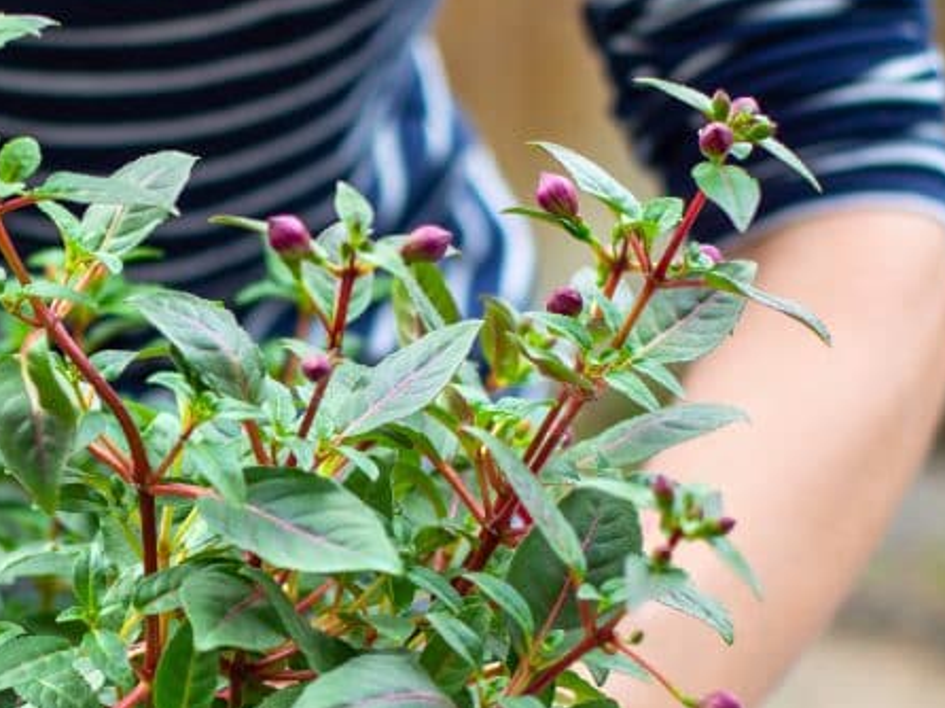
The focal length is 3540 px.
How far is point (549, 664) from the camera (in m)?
0.891
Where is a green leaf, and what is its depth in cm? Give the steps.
Pixel: (304, 522)
Opposite edges: (202, 501), (397, 547)
Size in pixels = √((397 - 202)² + (547 - 501)²) = 200 px
Physical size ≈ 4.8 cm
Depth = focal length × physical size / size in pixels = 3540 × 4.8 / 200 = 85.0 cm
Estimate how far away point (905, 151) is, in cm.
127.4
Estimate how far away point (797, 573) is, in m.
1.183
